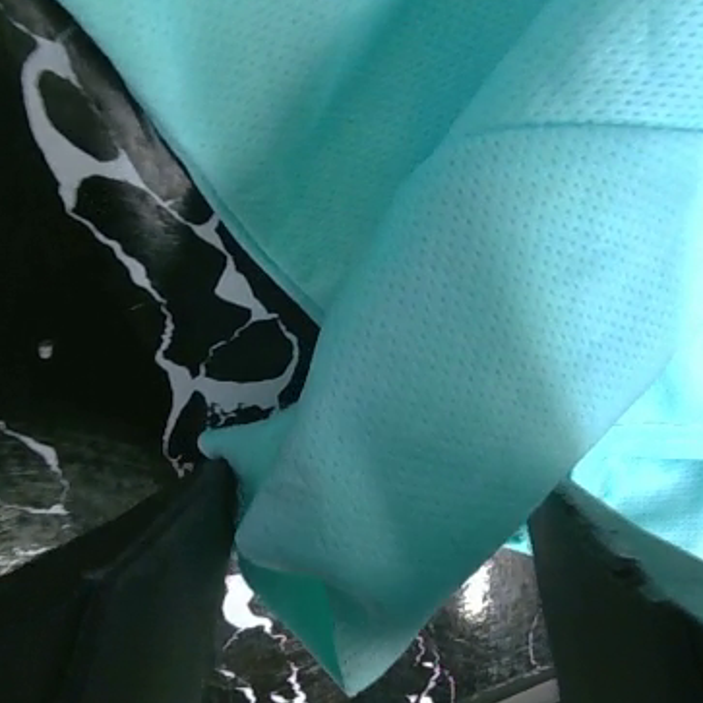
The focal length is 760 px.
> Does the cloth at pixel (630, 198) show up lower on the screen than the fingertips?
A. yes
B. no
B
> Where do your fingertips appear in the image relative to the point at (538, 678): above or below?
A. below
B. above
B
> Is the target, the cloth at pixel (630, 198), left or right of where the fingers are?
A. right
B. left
A
